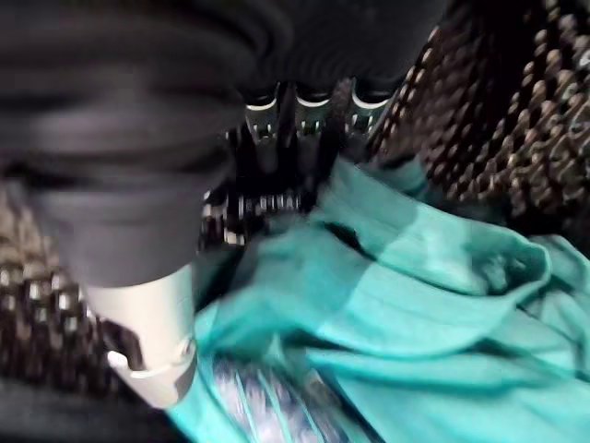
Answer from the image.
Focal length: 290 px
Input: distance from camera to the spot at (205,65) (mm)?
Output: About 47 mm.
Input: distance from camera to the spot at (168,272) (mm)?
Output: About 65 mm.
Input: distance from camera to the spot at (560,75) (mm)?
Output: About 147 mm.
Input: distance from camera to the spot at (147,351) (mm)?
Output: About 73 mm.
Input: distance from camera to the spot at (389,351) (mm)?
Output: About 112 mm.
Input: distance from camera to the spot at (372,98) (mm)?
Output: About 109 mm.
